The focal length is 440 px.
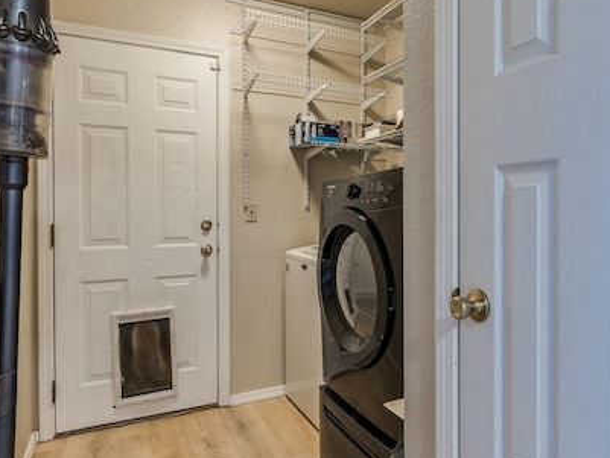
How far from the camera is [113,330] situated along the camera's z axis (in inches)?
96.6

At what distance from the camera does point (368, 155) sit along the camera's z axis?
2.89m

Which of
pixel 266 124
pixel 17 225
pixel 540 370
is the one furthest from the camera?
pixel 266 124

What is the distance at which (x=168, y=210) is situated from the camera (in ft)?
8.34

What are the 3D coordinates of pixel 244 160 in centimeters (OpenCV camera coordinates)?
(-35, -41, 269)

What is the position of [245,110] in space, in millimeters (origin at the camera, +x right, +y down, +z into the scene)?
(-342, -712, 2671)

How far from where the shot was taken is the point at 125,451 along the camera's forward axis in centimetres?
223

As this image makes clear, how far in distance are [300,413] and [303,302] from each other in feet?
2.12

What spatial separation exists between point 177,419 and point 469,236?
2.24 metres

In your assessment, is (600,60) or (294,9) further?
(294,9)

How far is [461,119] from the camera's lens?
841 millimetres

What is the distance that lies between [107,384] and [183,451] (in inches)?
22.9

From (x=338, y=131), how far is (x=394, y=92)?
764 mm

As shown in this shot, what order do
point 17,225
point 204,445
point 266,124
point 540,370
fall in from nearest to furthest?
point 540,370 → point 17,225 → point 204,445 → point 266,124

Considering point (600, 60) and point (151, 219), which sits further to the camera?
point (151, 219)

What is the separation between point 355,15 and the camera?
2.87 meters

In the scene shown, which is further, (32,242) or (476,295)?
(32,242)

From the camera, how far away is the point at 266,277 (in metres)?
2.77

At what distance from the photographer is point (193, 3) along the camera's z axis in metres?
2.55

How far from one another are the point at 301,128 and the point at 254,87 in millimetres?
398

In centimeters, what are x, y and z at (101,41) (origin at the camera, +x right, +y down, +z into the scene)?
(-104, -97, 239)

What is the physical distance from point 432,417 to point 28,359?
2.05 meters

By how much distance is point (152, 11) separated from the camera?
2.48m
